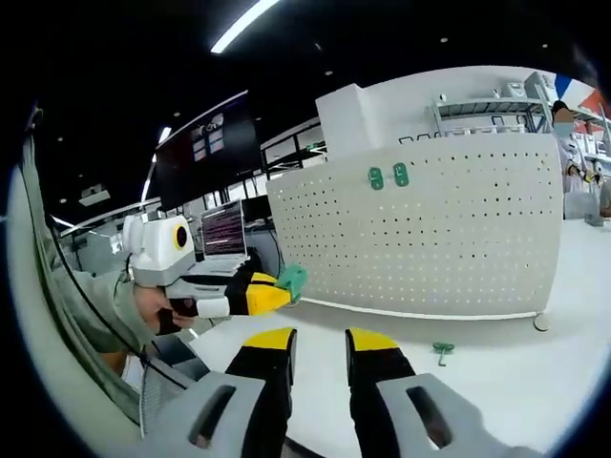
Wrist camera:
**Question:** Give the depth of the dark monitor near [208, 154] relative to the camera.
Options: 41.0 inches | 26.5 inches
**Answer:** 26.5 inches

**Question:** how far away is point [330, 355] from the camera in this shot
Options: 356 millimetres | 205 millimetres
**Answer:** 356 millimetres

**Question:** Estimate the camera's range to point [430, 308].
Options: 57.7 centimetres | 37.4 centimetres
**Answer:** 37.4 centimetres

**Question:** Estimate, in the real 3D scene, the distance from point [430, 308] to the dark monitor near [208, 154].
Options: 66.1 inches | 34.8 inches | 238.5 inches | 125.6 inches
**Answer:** 34.8 inches

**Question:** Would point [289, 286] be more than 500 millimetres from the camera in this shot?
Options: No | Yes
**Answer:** No

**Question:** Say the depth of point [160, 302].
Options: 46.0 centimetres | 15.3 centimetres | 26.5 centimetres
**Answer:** 15.3 centimetres

